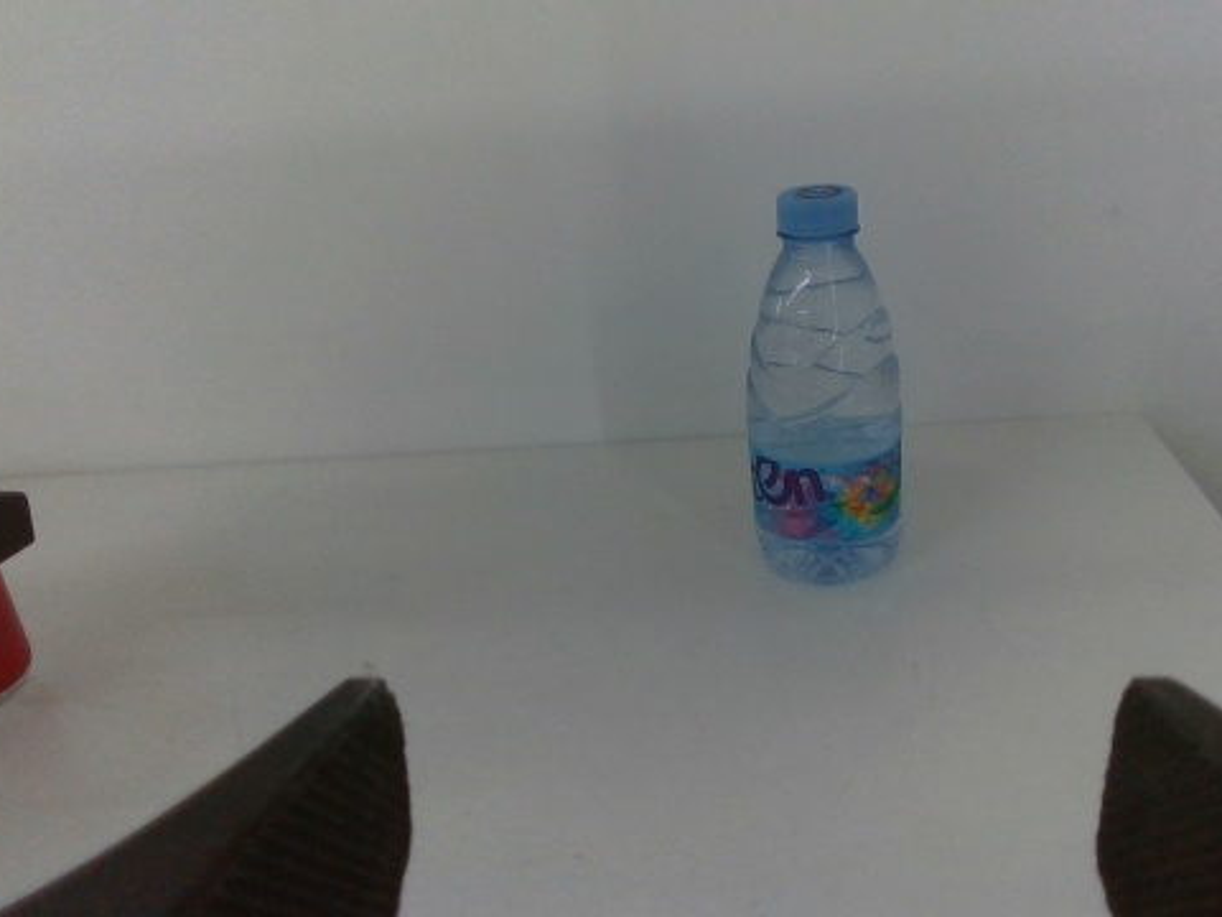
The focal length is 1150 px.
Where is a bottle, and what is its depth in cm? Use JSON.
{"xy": [823, 380], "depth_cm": 46.3}
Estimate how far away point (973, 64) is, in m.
0.565
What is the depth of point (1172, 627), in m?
0.464
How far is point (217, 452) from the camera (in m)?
0.670
